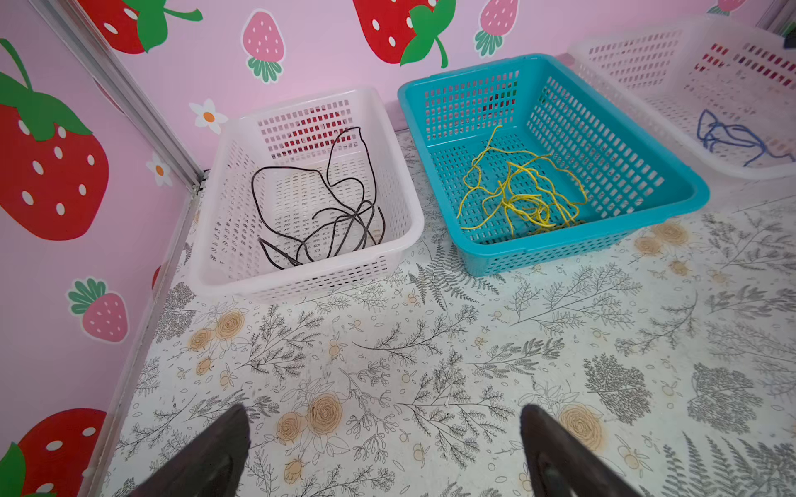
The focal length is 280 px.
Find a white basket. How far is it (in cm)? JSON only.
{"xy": [286, 135], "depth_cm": 50.8}
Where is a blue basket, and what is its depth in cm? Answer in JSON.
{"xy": [526, 94], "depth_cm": 49.1}
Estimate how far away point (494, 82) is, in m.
0.479
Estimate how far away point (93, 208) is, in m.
0.404
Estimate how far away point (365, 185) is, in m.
0.493
